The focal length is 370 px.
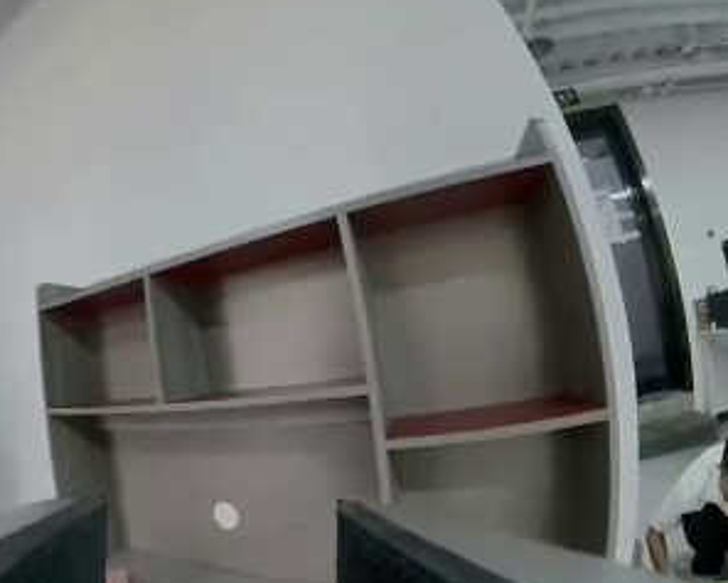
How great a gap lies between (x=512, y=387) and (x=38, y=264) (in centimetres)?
103.3

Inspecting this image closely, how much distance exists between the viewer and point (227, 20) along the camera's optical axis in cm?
65.5

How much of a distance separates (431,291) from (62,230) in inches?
32.12

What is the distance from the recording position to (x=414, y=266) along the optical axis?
1.781 ft

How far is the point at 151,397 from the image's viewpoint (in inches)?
23.29

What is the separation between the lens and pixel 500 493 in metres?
0.495

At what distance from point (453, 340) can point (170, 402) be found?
1.347ft

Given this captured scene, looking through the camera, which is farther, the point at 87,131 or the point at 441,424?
the point at 87,131

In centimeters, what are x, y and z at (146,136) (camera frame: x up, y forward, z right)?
(34.2, 65.8, -42.8)

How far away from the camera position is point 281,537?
0.533m

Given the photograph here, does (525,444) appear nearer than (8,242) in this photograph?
Yes

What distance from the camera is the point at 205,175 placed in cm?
62.4

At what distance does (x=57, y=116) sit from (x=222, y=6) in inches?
21.45

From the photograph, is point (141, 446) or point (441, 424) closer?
point (441, 424)

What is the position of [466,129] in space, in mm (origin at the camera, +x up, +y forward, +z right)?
(236, 565, 160)

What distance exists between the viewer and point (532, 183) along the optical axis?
0.455 metres

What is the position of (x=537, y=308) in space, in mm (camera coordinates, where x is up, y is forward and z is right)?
(-20, 517, 231)

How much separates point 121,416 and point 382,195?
63.0cm

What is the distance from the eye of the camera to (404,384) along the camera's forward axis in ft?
1.738

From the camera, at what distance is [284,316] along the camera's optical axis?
1.866 ft

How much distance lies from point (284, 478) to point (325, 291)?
0.994ft
